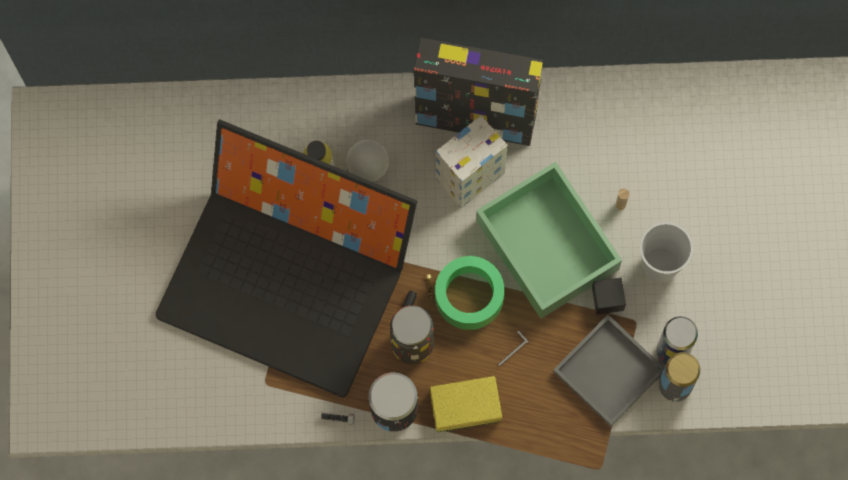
the can near (679,377) distance from lens: 3.72 m
distance from camera to the ball near (367,160): 3.88 m
camera depth of the cube near (608,296): 3.85 m
the laptop near (289,261) distance to camera: 3.90 m
extra depth of the spot at pixel (674,440) over the spot at pixel (263,191): 0.83 m
